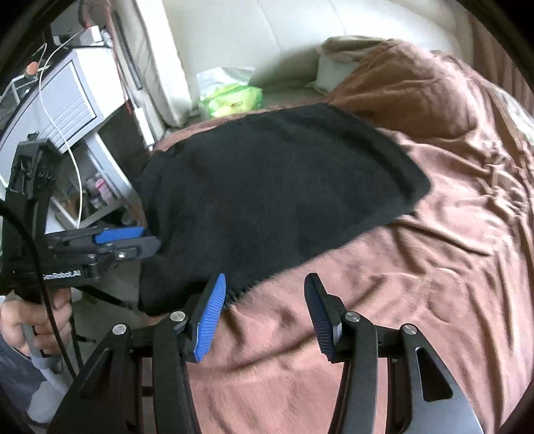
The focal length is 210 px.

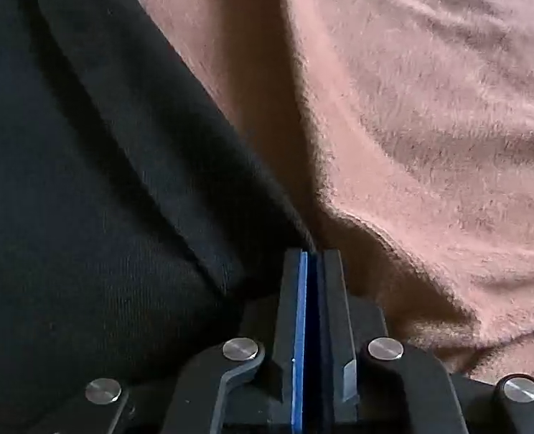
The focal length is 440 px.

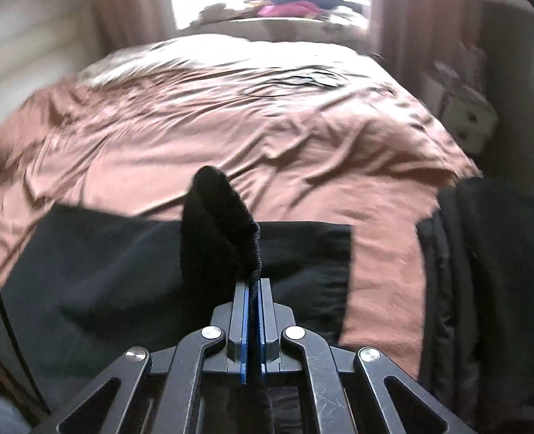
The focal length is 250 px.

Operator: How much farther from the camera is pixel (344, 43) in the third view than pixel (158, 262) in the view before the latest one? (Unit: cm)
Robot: 97.0 centimetres
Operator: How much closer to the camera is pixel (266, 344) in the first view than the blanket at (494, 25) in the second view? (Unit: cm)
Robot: 3.9 centimetres
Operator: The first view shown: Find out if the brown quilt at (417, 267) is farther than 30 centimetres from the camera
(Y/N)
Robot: N
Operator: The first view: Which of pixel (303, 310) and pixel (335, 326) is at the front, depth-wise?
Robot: pixel (335, 326)
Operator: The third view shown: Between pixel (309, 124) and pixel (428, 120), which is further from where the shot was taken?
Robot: pixel (428, 120)
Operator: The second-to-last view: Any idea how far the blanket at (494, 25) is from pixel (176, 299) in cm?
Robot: roughly 20.2 centimetres
